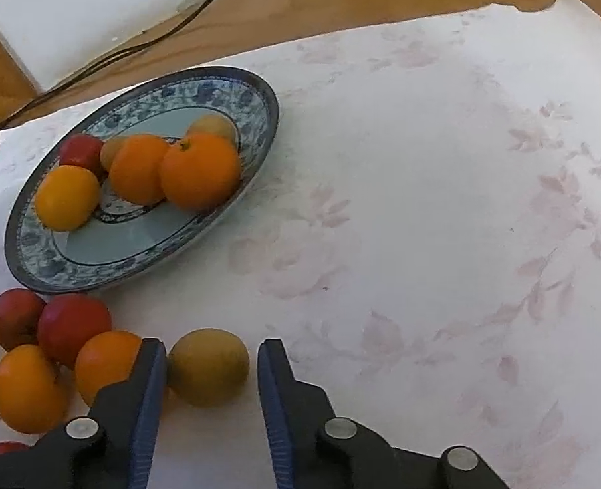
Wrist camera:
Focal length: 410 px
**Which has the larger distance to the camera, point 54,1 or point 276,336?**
Point 54,1 is farther.

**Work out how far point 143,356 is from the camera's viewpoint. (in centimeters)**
The camera is 10.2 centimetres from point 143,356.

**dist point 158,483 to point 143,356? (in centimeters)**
They're about 5.1 centimetres apart.

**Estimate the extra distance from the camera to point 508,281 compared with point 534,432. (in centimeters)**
About 3.1 centimetres.

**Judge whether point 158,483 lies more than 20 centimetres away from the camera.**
no

